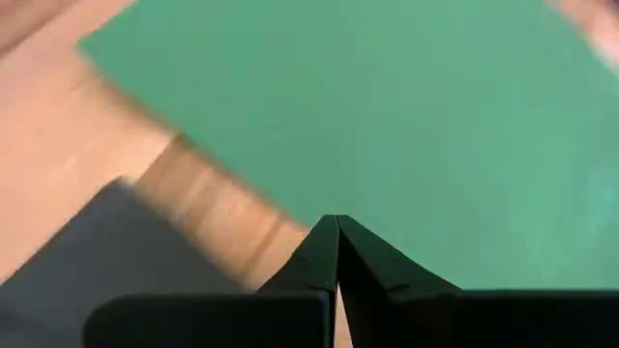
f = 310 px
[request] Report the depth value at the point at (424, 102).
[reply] 18.0 centimetres.
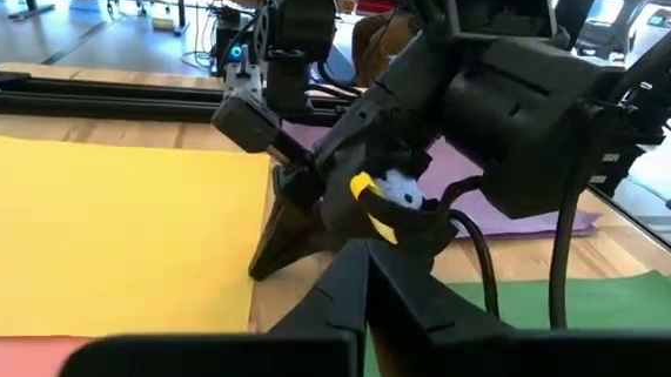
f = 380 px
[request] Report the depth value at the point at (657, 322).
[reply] 28.7 centimetres.
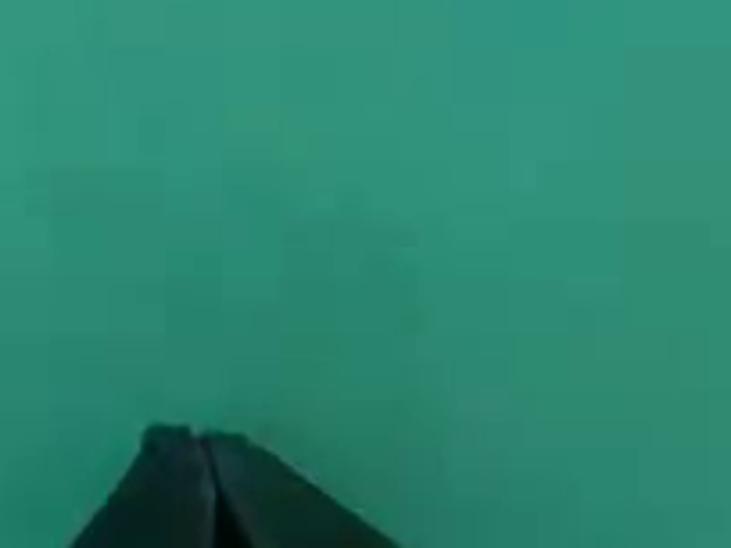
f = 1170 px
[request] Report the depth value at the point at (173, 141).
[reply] 10.6 centimetres.
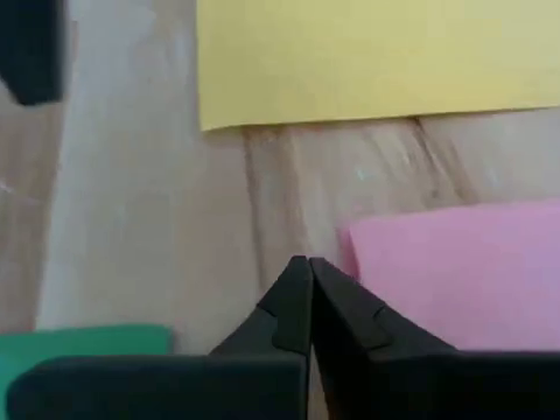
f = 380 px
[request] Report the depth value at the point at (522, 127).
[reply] 15.5 centimetres.
